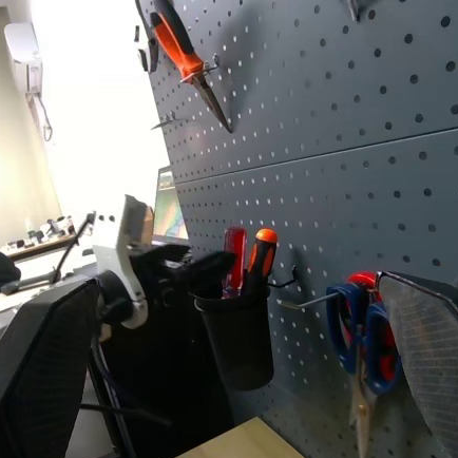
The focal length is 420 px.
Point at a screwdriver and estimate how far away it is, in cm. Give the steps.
Location: (262, 255)
Opposite edges: (255, 289), (267, 229)
Size in pixels = √((267 - 255)² + (289 - 229)²) = 61 px
Physical size ≈ 6.4 cm
Distance from the camera = focal length × physical size / size in pixels = 420 × 6.4 / 61 = 44.1 cm
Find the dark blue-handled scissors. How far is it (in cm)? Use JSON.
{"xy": [363, 342], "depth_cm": 33.4}
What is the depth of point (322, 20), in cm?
30.5
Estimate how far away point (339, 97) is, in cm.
31.4
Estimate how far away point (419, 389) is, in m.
0.088
